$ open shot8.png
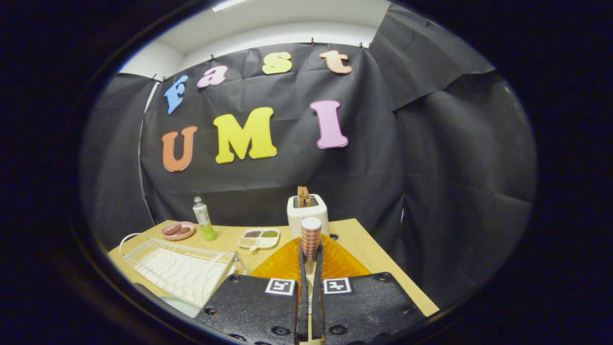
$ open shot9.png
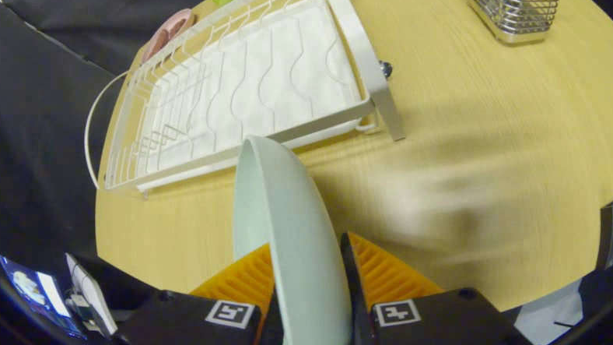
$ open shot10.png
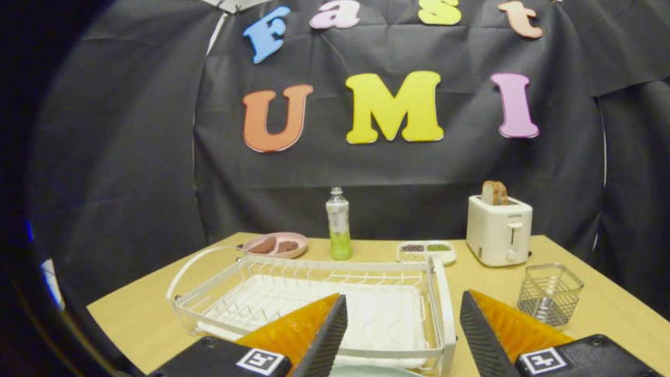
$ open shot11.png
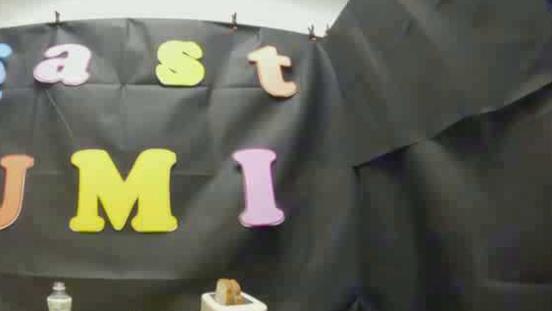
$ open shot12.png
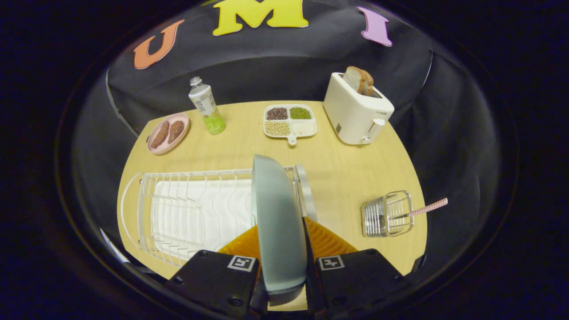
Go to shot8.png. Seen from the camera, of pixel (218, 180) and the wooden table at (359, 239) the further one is pixel (218, 180).
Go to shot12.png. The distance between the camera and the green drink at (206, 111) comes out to 32 cm.
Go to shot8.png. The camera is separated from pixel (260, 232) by 60 cm.
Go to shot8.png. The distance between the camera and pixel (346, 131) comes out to 78 cm.
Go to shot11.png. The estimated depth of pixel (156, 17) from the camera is 136 cm.
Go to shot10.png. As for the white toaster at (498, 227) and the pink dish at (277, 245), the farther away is the pink dish.
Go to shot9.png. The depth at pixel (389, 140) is 21 cm.
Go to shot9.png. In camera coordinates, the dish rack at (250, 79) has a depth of 29 cm.
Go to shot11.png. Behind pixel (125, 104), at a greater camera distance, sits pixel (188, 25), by 27 cm.
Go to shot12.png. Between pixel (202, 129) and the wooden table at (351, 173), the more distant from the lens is pixel (202, 129).
